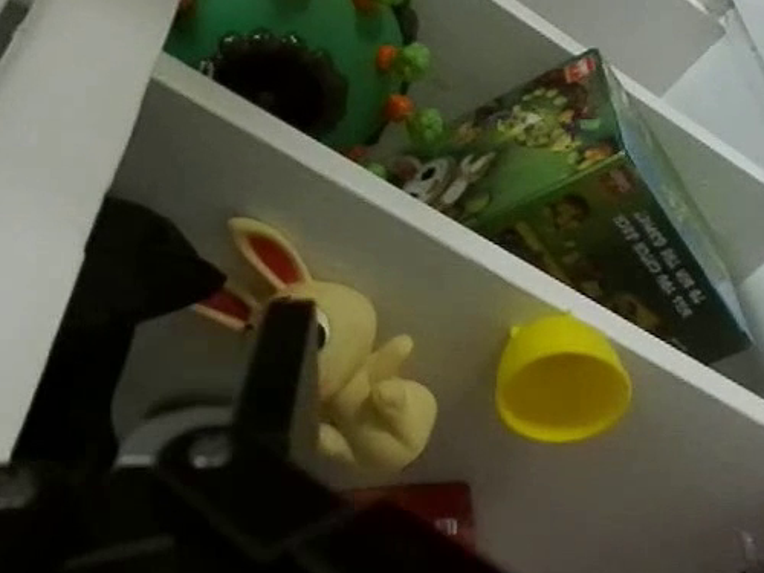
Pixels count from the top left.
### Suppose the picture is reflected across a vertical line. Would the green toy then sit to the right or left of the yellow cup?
Right.

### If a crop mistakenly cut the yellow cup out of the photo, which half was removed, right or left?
Right.

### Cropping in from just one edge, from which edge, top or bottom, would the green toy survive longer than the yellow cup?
Bottom.

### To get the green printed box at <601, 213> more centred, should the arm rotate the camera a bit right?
Yes.

